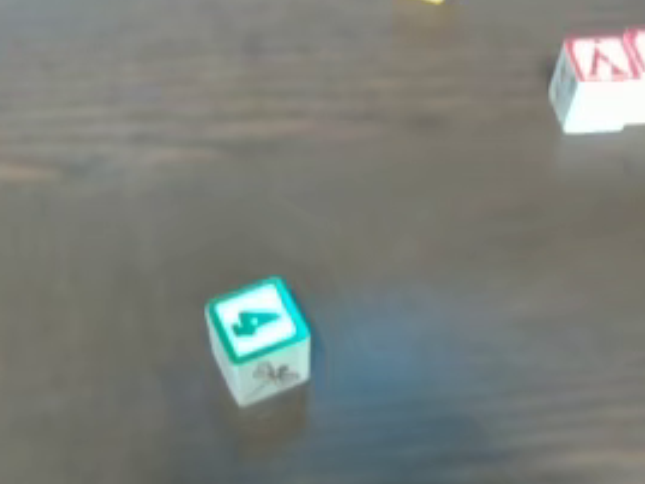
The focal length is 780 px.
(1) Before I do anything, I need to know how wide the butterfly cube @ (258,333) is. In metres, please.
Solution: Just about 0.033m.
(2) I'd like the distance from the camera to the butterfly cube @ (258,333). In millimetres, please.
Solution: Looks like 272mm.
